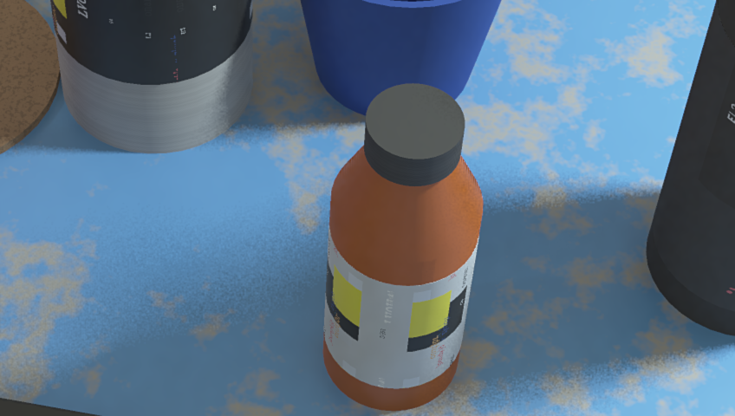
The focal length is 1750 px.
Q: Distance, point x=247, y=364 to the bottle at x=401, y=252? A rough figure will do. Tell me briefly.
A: 4 inches
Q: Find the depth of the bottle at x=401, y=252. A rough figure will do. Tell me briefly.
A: Looks like 21 inches.
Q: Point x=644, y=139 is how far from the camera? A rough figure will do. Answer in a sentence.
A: Its depth is about 27 inches.
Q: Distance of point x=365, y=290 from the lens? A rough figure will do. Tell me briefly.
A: 22 inches or so.
